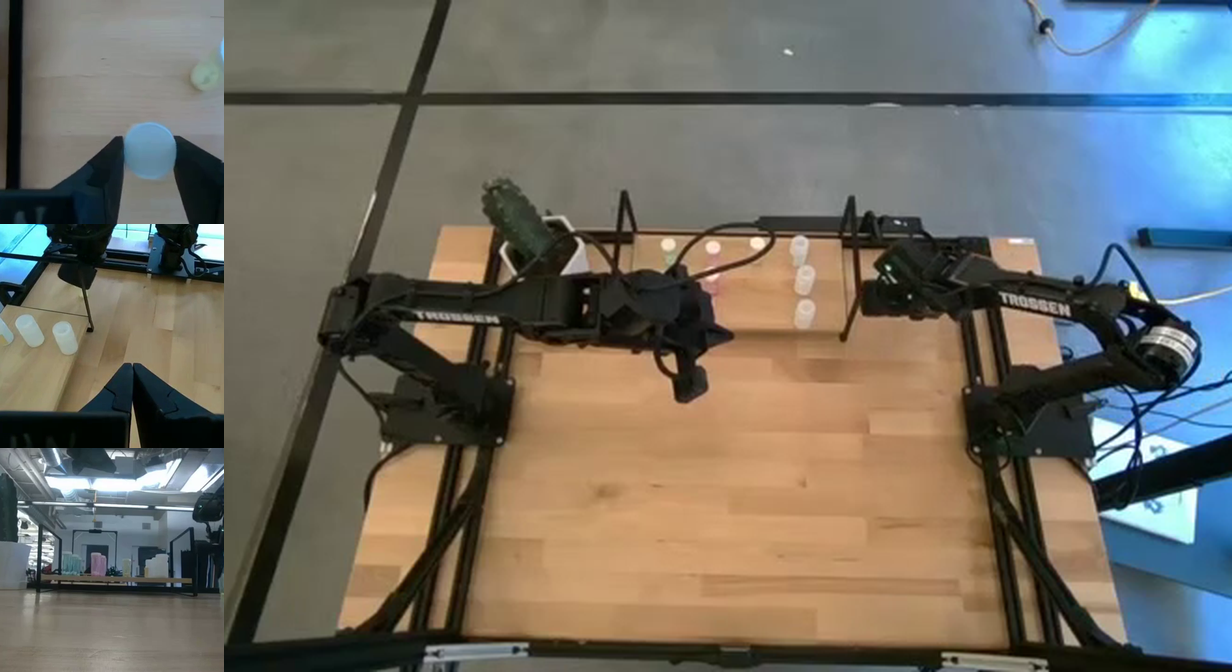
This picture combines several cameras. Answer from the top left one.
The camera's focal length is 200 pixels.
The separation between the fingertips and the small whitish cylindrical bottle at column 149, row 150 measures 1.3 centimeters.
